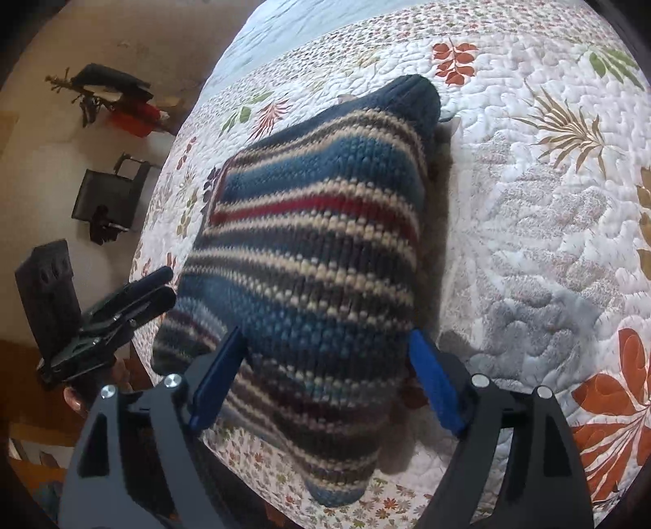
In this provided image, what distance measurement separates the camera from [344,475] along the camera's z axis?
0.348 ft

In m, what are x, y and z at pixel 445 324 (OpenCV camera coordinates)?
(0.077, 0.037, 0.146)

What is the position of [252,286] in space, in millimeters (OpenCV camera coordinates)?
(-43, 11, 139)

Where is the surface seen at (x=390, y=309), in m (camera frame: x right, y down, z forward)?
(0.031, 0.020, 0.117)

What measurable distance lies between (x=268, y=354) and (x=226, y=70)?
0.91 meters

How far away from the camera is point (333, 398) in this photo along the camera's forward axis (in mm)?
108

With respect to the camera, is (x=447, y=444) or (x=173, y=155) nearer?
(x=447, y=444)

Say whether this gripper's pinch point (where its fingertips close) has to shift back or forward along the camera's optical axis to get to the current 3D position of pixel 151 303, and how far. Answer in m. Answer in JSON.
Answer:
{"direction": "forward", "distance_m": 0.092}

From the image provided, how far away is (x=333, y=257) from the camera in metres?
0.12

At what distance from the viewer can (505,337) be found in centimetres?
11.9

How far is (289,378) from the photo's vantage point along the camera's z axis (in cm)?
11.4

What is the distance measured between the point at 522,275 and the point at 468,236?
0.151 feet

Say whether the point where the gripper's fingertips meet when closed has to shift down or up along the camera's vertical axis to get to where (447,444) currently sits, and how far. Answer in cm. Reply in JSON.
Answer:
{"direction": "down", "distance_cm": 8.5}

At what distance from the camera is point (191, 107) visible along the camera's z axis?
1.64 metres

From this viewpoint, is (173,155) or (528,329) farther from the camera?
(173,155)

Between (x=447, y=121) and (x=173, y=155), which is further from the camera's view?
(x=173, y=155)

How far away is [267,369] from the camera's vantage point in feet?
0.40

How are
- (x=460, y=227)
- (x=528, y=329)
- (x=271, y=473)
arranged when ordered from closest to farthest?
(x=528, y=329)
(x=460, y=227)
(x=271, y=473)

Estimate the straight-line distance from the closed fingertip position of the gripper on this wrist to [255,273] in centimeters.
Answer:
5.5

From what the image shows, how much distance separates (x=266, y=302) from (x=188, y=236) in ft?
1.16

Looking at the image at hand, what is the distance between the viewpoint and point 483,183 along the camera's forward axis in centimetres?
14.7

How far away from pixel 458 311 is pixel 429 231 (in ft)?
0.20

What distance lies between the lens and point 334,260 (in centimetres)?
11.6

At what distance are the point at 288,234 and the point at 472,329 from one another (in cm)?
12.5

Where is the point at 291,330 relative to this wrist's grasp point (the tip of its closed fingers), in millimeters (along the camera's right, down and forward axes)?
(-18, -6, -14)

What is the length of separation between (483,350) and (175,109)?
8.000ft

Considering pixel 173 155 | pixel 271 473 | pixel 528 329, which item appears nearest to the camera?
pixel 528 329
